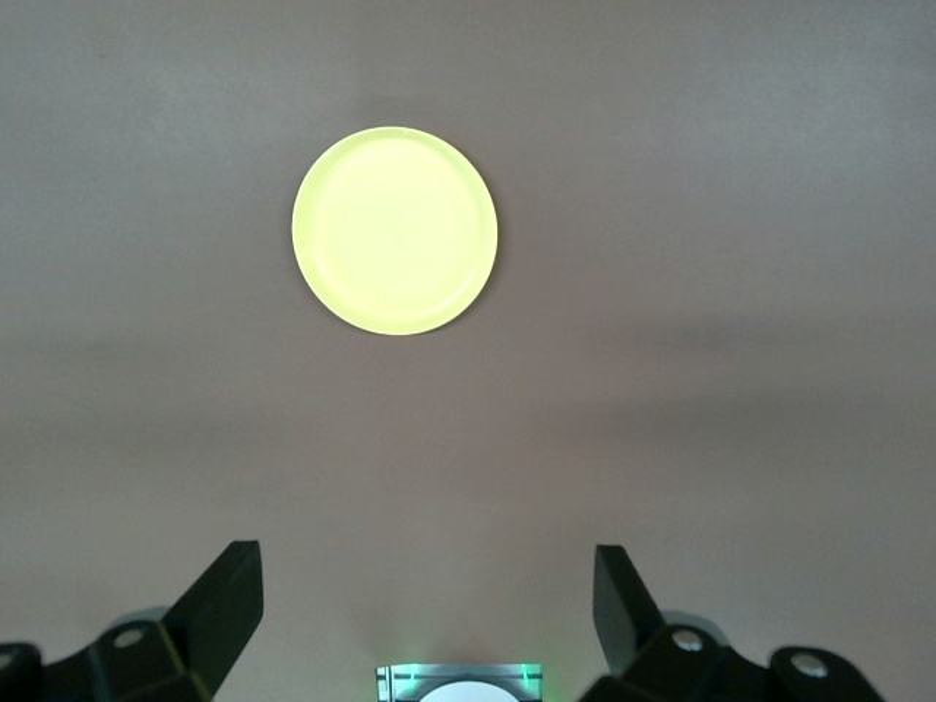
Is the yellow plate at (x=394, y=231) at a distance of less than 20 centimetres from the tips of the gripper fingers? no
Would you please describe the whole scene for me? The view looks toward a plain, greyish surface with a single round, yellow-green plate on it. Two black gripper fingers with visible screws come in from the lower left and lower right. Between them at the bottom edge is part of a shiny, clear-looking object with a white rounded shape.
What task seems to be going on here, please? The gripper may be about to pick up the plate or place something on it, though the photo alone doesn't make this certain.
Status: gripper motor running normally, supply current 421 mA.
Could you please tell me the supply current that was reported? The reported supply current is 421 mA.
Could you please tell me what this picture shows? A round, pale yellow-green plate lies on a plain grey surface, with dark gripper fingers reaching in from the bottom of the view.
